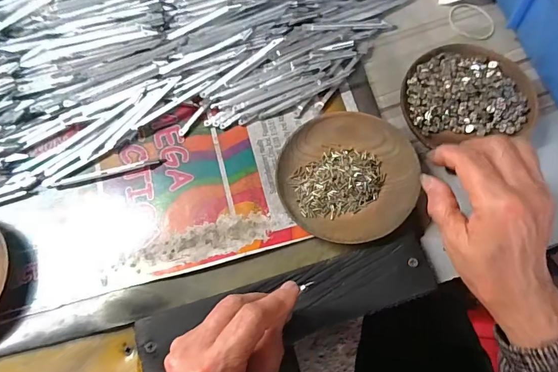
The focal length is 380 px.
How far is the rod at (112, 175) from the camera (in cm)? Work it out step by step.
Opposite edges: (47, 188), (164, 160)
Real span ≈ 10.4 cm
Span in the image = √((164 − 47)² + (188 − 160)²) = 120 px
Distance from the camera = focal length × real span / span in the image = 380 × 10.4 / 120 = 32.9 cm
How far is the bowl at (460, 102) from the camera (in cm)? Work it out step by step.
Opposite edges: (400, 97), (537, 97)
Real span ≈ 12.4 cm
Span in the image = 537 − 400 = 137 px
Distance from the camera = focal length × real span / span in the image = 380 × 12.4 / 137 = 34.4 cm
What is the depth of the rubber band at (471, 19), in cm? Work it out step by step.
Opposite edges: (448, 22), (494, 22)
Real span ≈ 4.6 cm
Span in the image = 494 − 448 = 46 px
Distance from the camera = focal length × real span / span in the image = 380 × 4.6 / 46 = 38.0 cm
